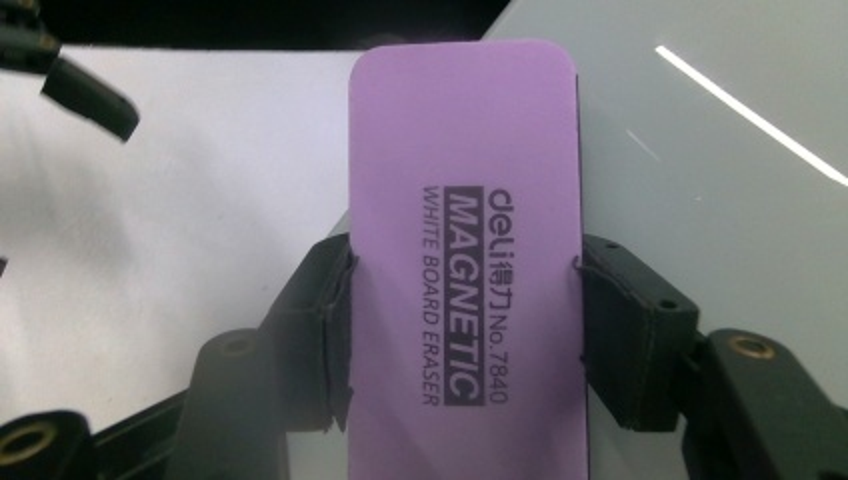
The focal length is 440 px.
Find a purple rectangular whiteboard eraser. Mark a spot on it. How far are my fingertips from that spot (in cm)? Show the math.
Where the fingertips would meet: at (457, 265), depth ≈ 11.2 cm
Purple rectangular whiteboard eraser: at (469, 385), depth ≈ 8.8 cm
Forward = object depth - fingertip depth = 8.8 - 11.2 = -2.4 cm
Right of the fingertips ≈ 0.0 cm
Down from the fingertips ≈ 2.3 cm
Total distance = √(forward² + right² + down²) = √((-2.4)² + 0.0² + 2.3²) = 3.3 cm
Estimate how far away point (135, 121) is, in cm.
22.0
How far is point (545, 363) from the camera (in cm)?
8.7
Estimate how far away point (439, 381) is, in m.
0.088
